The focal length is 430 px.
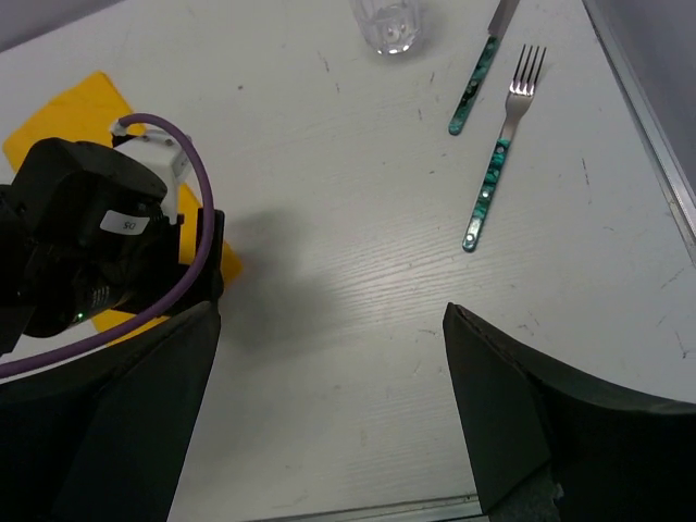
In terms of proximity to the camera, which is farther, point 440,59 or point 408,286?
point 440,59

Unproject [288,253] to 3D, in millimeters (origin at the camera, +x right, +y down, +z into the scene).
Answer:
(-63, -14, 455)

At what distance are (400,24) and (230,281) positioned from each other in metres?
0.338

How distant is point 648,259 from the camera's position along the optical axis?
366 mm

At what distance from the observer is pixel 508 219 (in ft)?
1.325

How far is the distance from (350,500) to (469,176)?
1.075ft

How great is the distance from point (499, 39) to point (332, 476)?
0.471 metres

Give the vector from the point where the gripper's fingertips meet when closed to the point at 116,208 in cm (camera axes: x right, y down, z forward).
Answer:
(-12.8, -5.1, 9.6)

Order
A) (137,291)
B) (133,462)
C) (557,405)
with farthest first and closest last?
(137,291) → (133,462) → (557,405)

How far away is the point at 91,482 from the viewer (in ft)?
0.255

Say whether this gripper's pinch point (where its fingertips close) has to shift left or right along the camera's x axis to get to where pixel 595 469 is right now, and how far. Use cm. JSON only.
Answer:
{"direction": "right", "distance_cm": 4.2}

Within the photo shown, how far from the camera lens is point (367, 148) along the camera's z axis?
45.8 centimetres

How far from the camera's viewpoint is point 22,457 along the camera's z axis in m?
0.061

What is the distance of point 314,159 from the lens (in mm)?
472

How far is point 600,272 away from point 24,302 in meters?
0.426

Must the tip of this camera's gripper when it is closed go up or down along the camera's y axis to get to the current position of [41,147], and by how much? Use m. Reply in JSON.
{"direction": "up", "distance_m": 0.082}

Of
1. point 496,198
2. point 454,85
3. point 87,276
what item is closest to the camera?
point 87,276

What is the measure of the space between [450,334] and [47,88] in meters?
0.722

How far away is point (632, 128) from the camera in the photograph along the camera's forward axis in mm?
392

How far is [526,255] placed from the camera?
0.393 metres

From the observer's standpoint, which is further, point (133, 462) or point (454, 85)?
point (454, 85)

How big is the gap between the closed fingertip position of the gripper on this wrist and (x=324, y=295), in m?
0.286

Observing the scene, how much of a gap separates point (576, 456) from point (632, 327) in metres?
0.358

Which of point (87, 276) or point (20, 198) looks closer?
point (20, 198)

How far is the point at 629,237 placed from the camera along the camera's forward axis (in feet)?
1.224

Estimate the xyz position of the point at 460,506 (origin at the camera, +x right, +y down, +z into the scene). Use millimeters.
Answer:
(97, 205, 363)

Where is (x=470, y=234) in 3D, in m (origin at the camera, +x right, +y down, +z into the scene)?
(0.116, -0.031, 0.404)
